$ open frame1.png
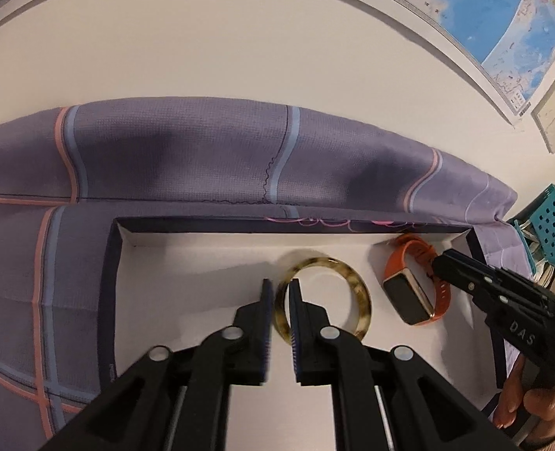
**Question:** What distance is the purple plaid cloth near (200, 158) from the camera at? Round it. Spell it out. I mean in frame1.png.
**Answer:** Sixteen centimetres

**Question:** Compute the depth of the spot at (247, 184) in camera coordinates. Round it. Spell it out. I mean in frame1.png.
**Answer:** Nineteen centimetres

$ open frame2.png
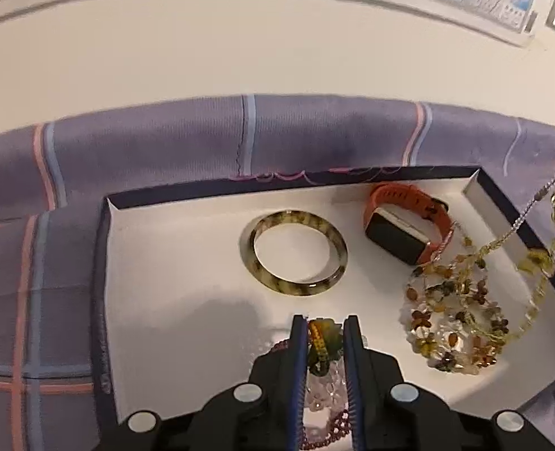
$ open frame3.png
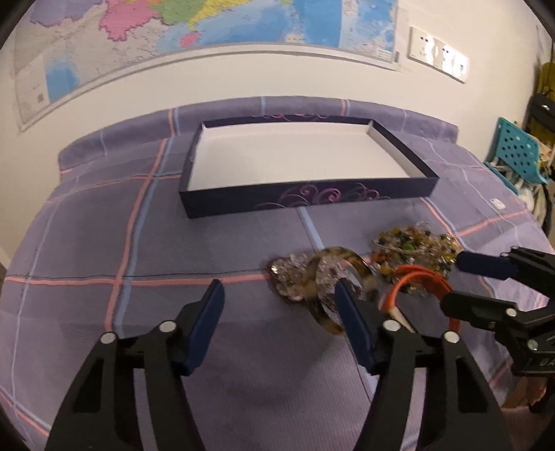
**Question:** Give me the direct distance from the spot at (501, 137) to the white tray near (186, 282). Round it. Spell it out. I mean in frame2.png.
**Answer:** Thirty-eight centimetres

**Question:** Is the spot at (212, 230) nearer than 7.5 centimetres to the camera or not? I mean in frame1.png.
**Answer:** No

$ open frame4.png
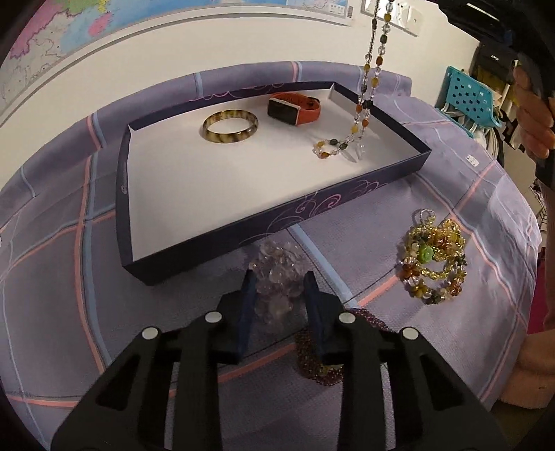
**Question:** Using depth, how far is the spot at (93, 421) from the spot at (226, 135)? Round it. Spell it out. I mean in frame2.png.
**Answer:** Twenty-two centimetres

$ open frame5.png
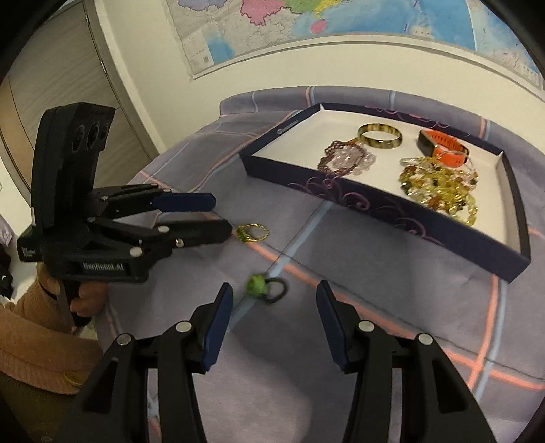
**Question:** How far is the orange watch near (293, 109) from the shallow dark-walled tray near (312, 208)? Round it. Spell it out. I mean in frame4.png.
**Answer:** Fourteen centimetres

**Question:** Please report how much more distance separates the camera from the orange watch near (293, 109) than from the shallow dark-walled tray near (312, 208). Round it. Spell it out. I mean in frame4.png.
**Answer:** Seven centimetres

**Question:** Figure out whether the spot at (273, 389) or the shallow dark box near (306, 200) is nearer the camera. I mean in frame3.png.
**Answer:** The spot at (273, 389)

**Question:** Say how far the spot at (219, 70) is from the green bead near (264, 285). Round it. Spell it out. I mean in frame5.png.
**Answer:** Sixty-two centimetres

